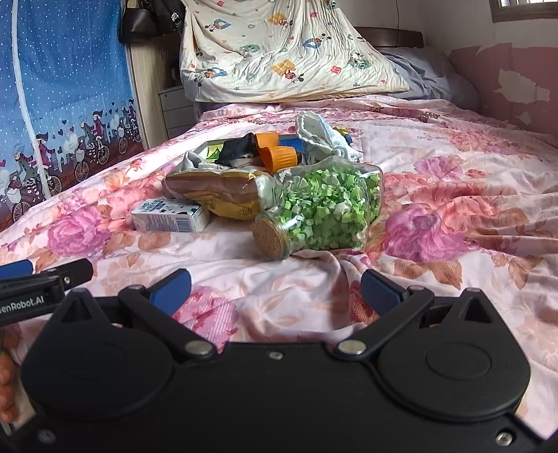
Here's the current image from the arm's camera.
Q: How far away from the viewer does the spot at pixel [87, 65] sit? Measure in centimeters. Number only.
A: 79.4
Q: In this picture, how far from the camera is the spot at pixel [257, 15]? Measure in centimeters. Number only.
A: 126.4
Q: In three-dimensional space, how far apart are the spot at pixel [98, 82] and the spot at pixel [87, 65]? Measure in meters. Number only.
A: 0.119
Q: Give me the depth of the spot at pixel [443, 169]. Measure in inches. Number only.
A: 17.5
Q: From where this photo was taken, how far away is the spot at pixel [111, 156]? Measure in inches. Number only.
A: 42.9
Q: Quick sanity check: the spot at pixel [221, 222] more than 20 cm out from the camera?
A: Yes.
